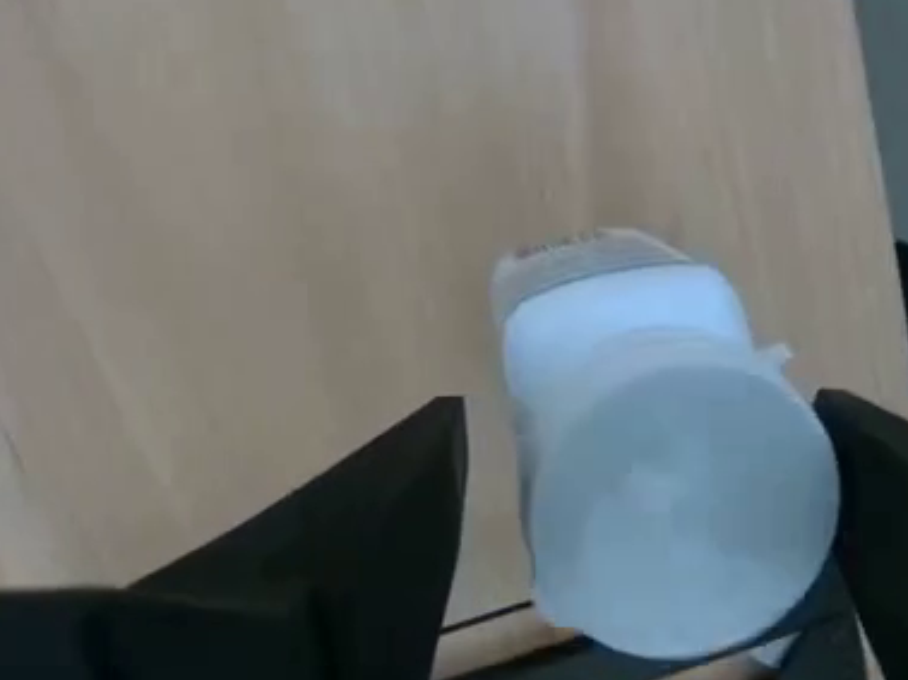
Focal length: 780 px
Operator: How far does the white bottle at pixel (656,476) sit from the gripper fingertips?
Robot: ~2.2 cm
